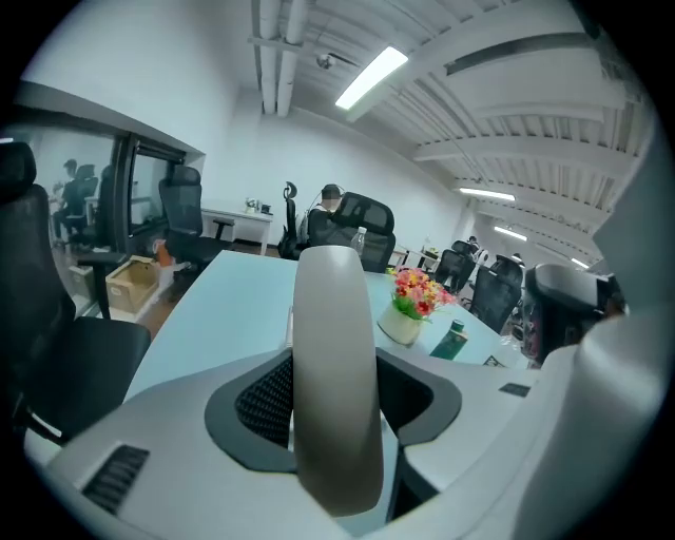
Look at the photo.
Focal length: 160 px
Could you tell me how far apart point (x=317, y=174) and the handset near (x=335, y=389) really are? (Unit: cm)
Approx. 309.8 cm.
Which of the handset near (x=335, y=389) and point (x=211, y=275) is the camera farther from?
Point (x=211, y=275).
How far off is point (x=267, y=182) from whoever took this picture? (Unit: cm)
Approx. 235.4 cm.
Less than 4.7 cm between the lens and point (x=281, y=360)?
No.
